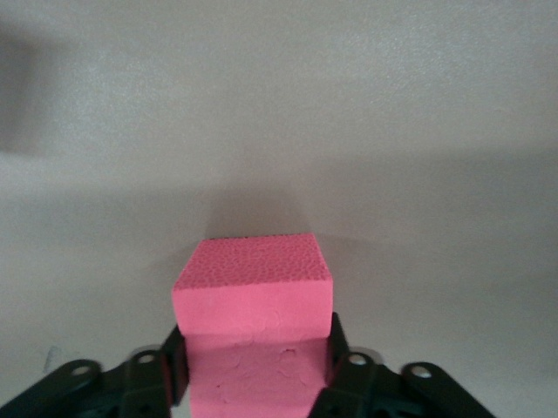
Q1. Tell me the distance from the camera to pixel x=226, y=107. Answer in centimeters.
A1. 16.4 cm.

Q2. Tell me the distance from the camera to the red block at x=254, y=300. Answer in centimeters.
A2. 12.8 cm.

Q3. Tell me the distance from the camera to pixel x=530, y=28. Answer in centimeters.
A3. 15.7 cm.

Q4. Tell me the distance from the camera to pixel x=40, y=118. Answer in centimeters.
A4. 16.6 cm.

Q5. Tell me the distance from the camera to pixel x=57, y=96. Answer in centimeters.
A5. 16.3 cm.

Q6. Tell me the distance from the camera to pixel x=128, y=140. Answer in centimeters.
A6. 16.8 cm.

Q7. I want to know how far pixel x=203, y=331 is from the camera. Answer in centimeters.
A7. 13.1 cm.

Q8. Quick sanity check: pixel x=27, y=382 more than 40 cm out from the camera?
A8. Nope.

